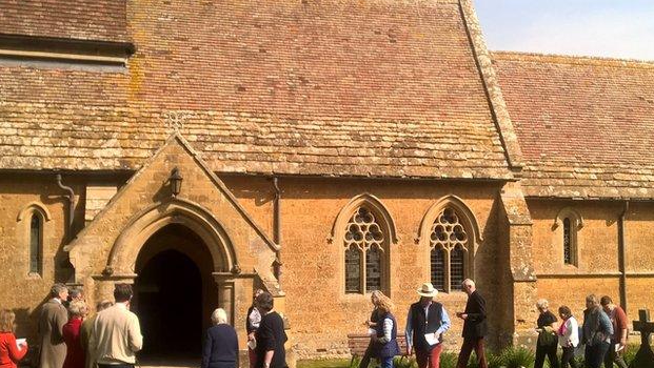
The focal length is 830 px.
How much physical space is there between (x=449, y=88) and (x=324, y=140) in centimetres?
489

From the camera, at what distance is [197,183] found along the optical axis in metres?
18.3

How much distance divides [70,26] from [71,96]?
207cm

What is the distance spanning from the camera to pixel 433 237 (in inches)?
903

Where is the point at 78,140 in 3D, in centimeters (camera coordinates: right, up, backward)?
(-596, 106, -2045)

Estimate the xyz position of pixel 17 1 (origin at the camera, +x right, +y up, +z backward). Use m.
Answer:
(-8.09, 4.79, -22.31)

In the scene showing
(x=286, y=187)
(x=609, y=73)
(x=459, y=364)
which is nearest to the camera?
(x=459, y=364)

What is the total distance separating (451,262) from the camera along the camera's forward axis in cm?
2299

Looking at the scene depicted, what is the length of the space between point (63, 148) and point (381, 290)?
8.87m

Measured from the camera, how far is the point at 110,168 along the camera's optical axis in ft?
65.6

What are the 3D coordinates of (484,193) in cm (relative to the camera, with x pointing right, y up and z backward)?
(440, -28, -2303)

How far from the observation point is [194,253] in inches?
807

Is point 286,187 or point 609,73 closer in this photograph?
point 286,187

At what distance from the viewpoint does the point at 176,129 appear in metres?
19.0

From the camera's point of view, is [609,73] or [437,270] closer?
[437,270]

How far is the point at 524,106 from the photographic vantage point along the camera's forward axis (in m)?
26.7

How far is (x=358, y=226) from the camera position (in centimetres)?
2232

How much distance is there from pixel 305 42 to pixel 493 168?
22.4 ft

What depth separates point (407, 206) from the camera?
22.5 meters

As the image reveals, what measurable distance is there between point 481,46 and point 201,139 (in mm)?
10121

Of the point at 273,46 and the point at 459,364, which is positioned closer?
the point at 459,364

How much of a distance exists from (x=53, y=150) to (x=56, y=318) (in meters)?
7.59

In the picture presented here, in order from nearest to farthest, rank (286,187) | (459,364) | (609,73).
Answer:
(459,364), (286,187), (609,73)
